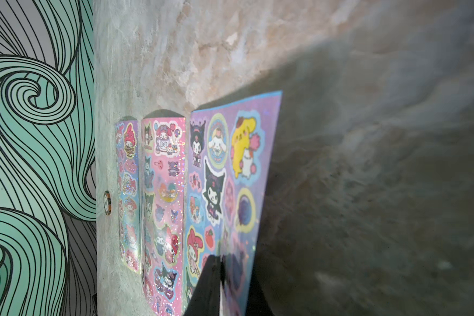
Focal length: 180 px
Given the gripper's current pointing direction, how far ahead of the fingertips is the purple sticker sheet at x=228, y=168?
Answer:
Approx. 0.5 inches
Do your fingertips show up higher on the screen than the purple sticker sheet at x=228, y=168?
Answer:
No
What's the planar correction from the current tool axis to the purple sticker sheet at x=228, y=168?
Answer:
0.1 inches right, 1.8 inches up
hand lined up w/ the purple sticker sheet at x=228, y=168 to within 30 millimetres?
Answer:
No
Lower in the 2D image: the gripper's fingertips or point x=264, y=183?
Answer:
The gripper's fingertips
